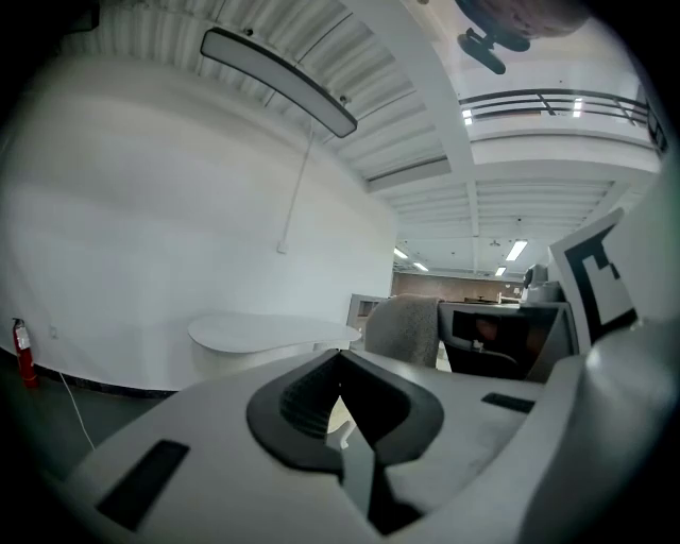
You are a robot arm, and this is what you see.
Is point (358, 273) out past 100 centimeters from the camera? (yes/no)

Yes.

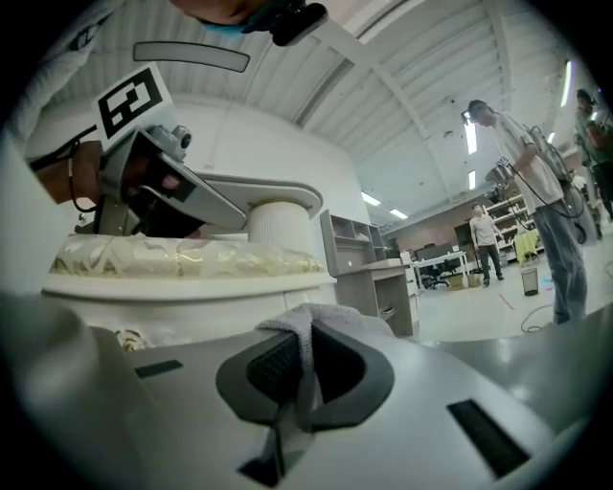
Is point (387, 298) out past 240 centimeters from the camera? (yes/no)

No.

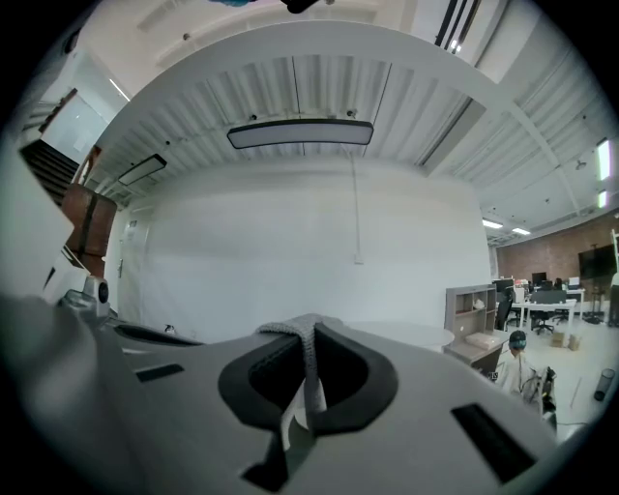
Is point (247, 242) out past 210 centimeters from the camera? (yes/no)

No.

